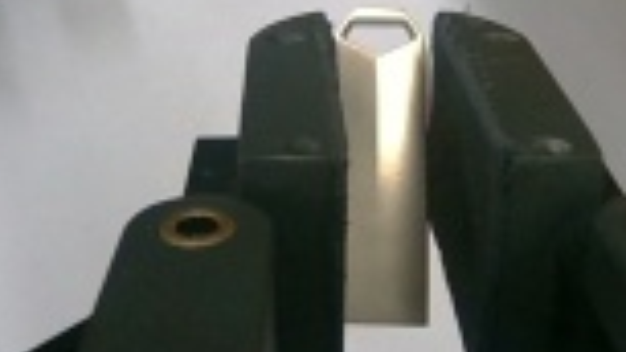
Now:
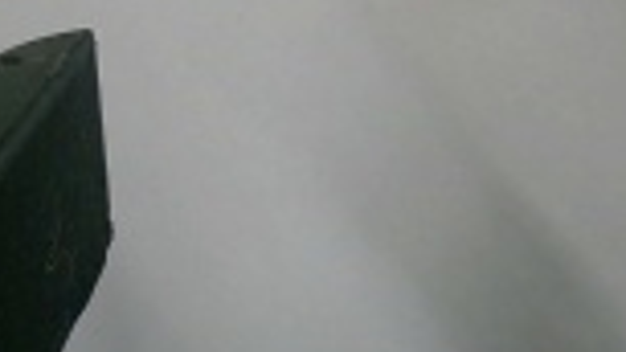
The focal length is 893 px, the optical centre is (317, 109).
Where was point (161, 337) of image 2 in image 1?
out of view
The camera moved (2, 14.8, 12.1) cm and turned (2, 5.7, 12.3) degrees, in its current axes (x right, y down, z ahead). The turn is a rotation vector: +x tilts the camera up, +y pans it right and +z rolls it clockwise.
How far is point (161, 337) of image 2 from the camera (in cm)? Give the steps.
Match in image 1: out of view, so can't triangulate
Depth ≈ 14.9 cm
